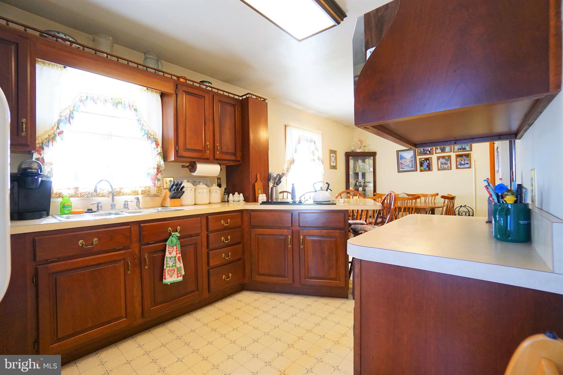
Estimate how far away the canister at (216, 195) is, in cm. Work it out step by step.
Endpoints: (215, 184), (215, 203)
True size ~ 22.0 cm
Size in the image = 203 - 184 = 19 px
Focal length ~ 230 px
Depth = focal length * true size / size in the image = 230 * 22.0 / 19 = 266.3 cm
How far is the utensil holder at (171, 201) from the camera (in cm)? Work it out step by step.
Endpoints: (161, 200), (181, 200)
True size ~ 20.0 cm
Size in the image = 181 - 161 = 20 px
Depth = focal length * true size / size in the image = 230 * 20.0 / 20 = 230.0 cm
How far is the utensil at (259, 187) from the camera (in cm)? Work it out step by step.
Endpoints: (258, 173), (258, 201)
True size ~ 33.4 cm
Size in the image = 201 - 173 = 28 px
Depth = focal length * true size / size in the image = 230 * 33.4 / 28 = 274.4 cm
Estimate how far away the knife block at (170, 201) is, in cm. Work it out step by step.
Endpoints: (161, 199), (181, 199)
True size ~ 19.9 cm
Size in the image = 181 - 161 = 20 px
Depth = focal length * true size / size in the image = 230 * 19.9 / 20 = 228.8 cm
